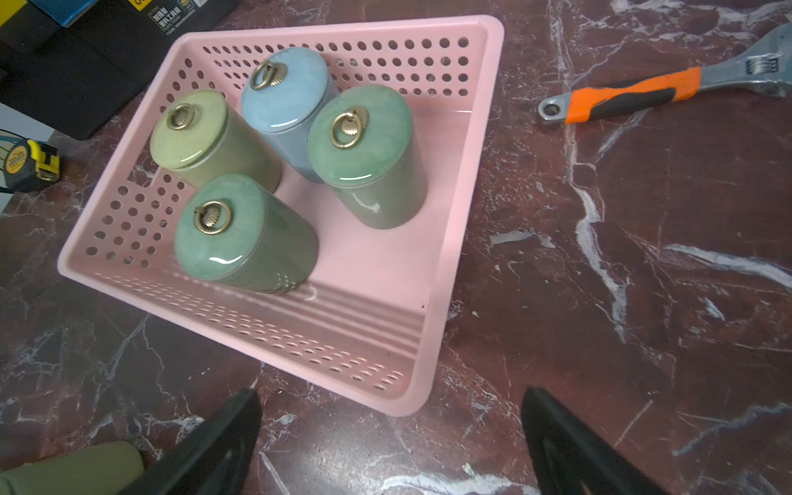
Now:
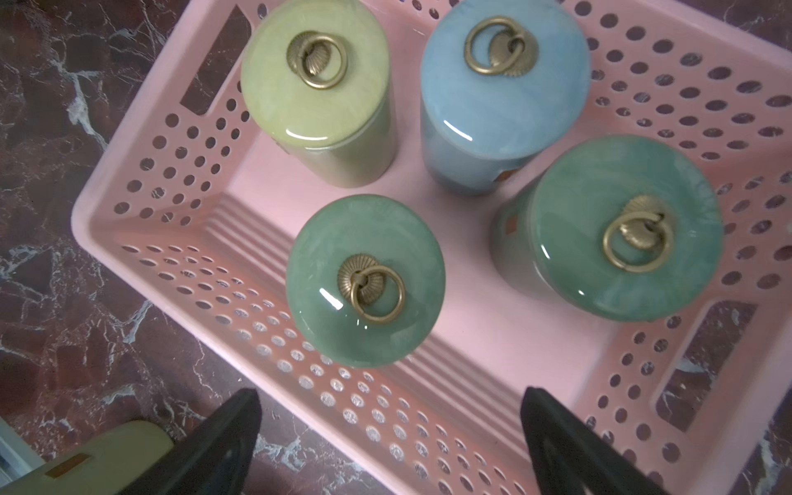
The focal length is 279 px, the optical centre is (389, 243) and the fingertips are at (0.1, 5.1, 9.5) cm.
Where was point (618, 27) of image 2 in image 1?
[353, 46]
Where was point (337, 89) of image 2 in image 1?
[192, 127]
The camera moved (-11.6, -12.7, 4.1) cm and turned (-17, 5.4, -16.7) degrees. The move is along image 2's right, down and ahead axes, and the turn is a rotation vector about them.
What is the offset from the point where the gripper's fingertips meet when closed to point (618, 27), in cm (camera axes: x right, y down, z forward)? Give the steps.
Match in image 1: (353, 46)
Lens distortion: small
Without the rotation = (353, 46) rotated by (17, -5.4, 16.7) degrees = (403, -127)
Shift in x = 403 - 618 = -215 px
Pixels from centre = 403 - 389 = 14 px
Depth = (focal length × move right - pixels from centre × move ahead) / shift = (279 × (-11.6) - 14 × 4.1) / (-215) = (-3236.4 - 57.4) / (-215) = -3293.8 / (-215) = 15.3 cm
Right of the camera ≈ 12.7 cm
Down from the camera ≈ -11.1 cm
Offset = (right, down, depth) - fingertips = (12.7, -11.1, 15.3) - (0.1, 5.1, 9.5) = (12.6, -16.2, 5.8) cm
Is that point where the fingertips would close? no
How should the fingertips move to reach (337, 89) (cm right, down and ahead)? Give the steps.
Match in image 1: (192, 127)
Lens distortion: small
Without the rotation = (192, 127) rotated by (17, -5.4, 16.7) degrees = (164, -84)
Shift in x = 164 - 337 = -173 px
Pixels from centre = 164 - 389 = -225 px
Depth = (focal length × move right - pixels from centre × move ahead) / shift = (279 × (-11.6) - (-225) × 4.1) / (-173) = (-3236.4 - (-922.5)) / (-173) = -2313.9 / (-173) = 13.4 cm
Right of the camera ≈ -2.5 cm
Down from the camera ≈ -6.9 cm
Offset = (right, down, depth) - fingertips = (-2.5, -6.9, 13.4) - (0.1, 5.1, 9.5) = (-2.6, -12.0, 3.9) cm
Is that point where the fingertips would close? no
